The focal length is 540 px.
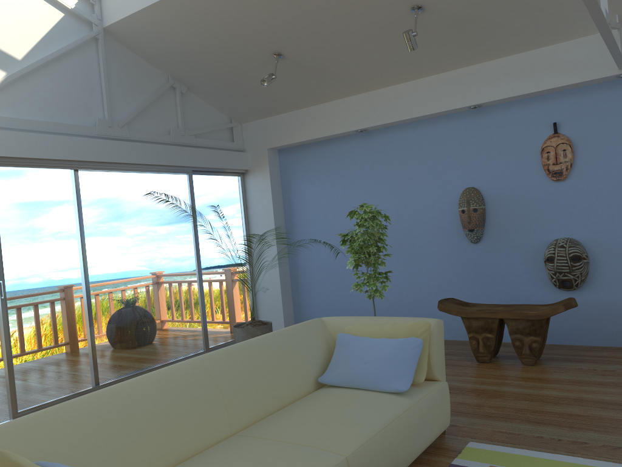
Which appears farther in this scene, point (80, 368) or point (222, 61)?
point (222, 61)

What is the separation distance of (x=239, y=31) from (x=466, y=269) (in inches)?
120

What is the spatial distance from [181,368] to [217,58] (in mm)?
3594

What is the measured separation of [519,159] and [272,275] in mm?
2986

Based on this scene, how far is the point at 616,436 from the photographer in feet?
9.21

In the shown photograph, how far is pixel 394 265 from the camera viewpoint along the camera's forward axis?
5.63 metres

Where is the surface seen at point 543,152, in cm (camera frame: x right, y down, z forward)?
(204, -70, 471)

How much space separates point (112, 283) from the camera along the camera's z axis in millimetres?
4870

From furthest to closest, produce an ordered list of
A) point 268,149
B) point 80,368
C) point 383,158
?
point 268,149
point 383,158
point 80,368

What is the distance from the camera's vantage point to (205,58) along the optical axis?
523 centimetres

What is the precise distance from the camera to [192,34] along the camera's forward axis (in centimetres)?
489

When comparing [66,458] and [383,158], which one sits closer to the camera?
[66,458]

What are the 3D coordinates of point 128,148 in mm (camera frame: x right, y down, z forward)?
(-1706, -792, 5035)

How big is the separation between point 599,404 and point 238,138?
15.1 feet

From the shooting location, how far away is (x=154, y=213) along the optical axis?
5.32 meters

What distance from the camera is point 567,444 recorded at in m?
2.76

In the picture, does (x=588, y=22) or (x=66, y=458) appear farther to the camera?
(x=588, y=22)

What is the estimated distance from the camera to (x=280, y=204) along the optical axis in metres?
6.37

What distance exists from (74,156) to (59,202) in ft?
1.35

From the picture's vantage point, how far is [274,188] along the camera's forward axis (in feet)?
20.7

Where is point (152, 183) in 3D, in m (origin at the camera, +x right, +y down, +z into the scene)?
(-1.57, -0.49, 5.32)

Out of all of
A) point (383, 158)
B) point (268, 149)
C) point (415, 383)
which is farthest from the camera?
point (268, 149)

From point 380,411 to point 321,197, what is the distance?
3.81 metres
